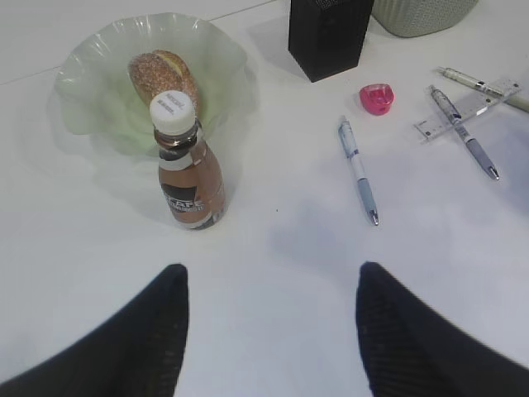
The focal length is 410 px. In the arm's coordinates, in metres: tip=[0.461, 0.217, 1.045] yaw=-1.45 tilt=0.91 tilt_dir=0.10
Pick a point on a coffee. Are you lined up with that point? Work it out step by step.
Coffee: at (186, 170)
Going straight down, the gripper lands at: (259, 383)
Gap right in the picture ≈ -0.066 m
Gap up in the picture ≈ 0.149 m
Picture right, in the arm's axes = (cos(yaw), sin(yaw)) = (cos(-1.45), sin(-1.45)) = (0.121, -0.993)
Picture up, in the arm's axes = (-sin(yaw), cos(yaw)) = (0.993, 0.121)
Move = gap right × picture right + gap up × picture up = -0.066 × (0.121, -0.993) + 0.149 × (0.993, 0.121) = (0.140, 0.084) m
Target = tip + move = (0.461, 0.217) + (0.140, 0.084) = (0.601, 0.301) m
Distance to move = √(0.140² + 0.084²) = 0.163 m
Lined up (within 0.02 m)? 0.163 ≥ 0.02, so no
